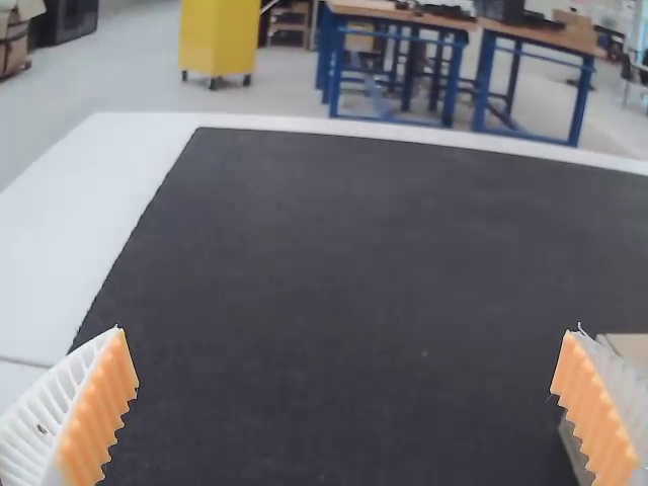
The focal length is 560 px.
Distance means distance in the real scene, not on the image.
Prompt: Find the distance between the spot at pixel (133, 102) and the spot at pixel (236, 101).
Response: Estimated: 0.85 m.

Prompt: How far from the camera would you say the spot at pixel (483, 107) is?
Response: Depth: 3.34 m.

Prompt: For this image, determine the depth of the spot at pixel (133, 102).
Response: That's 4.00 m.

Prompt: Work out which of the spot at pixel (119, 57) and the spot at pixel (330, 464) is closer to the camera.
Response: I'd say the spot at pixel (330, 464).

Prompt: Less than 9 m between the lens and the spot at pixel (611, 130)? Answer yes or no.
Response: Yes

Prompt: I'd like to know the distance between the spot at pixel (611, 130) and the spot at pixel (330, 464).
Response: 5.48 m or so.

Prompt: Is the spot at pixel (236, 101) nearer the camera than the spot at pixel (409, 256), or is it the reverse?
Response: The spot at pixel (409, 256), I think.

